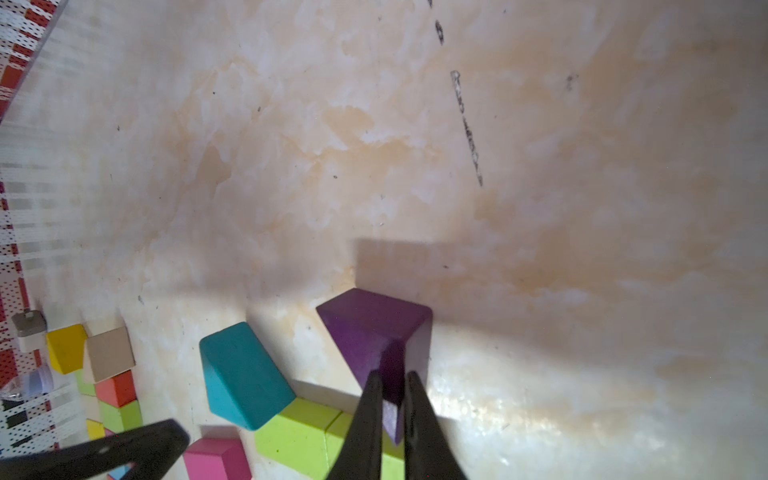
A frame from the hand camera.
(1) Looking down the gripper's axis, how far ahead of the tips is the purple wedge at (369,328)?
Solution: 0.4 inches
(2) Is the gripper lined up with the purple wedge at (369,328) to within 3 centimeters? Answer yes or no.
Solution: Yes
